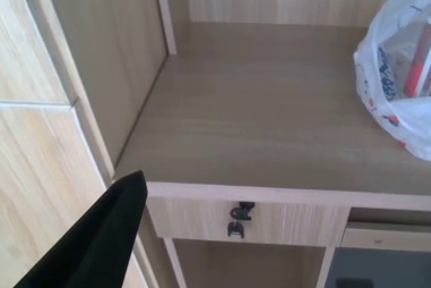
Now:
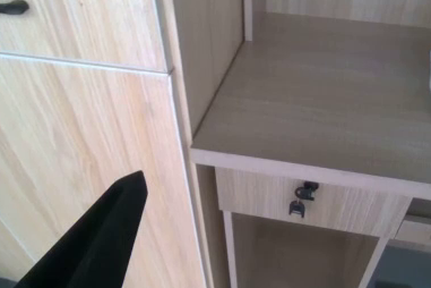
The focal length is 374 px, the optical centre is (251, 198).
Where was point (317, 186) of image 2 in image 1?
[253, 205]
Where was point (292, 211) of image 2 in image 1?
[231, 232]
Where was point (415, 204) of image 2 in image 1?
[355, 213]
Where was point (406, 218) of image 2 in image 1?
[348, 226]
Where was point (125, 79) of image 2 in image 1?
[23, 115]
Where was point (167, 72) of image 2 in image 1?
[70, 103]
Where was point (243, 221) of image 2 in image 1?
[190, 241]
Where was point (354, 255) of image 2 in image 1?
[309, 261]
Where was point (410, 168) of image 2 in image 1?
[344, 176]
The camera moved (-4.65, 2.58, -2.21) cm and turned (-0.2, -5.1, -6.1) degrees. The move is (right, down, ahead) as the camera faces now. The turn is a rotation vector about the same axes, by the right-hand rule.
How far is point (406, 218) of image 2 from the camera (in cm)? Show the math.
In image 1: (348, 226)
Lens distortion: small
Corrected for the turn = (348, 226) rotated by (0.2, 5.1, 6.1) degrees = (381, 238)
Disparity in x = 381 − 406 = -25 px
Pixels from centre = 381 − 251 = 130 px
Depth = (focal length × move right − pixels from centre × move ahead) ÷ disparity = (374 × (-4.65) − 130 × (-2.21)) ÷ (-25) = (-1739.1 − (-287.3)) ÷ (-25) = -1451.8 ÷ (-25) = 58.1 cm
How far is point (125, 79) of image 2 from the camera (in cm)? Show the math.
In image 1: (23, 115)
Lens distortion: small
Corrected for the turn = (23, 115) rotated by (0.2, 5.1, 6.1) degrees = (76, 97)
Disparity in x = 76 − 125 = -49 px
Pixels from centre = 76 − 251 = -175 px
Depth = (focal length × move right − pixels from centre × move ahead) ÷ disparity = (374 × (-4.65) − (-175) × (-2.21)) ÷ (-49) = (-1739.1 − 386.75) ÷ (-49) = -2125.85 ÷ (-49) = 43.4 cm
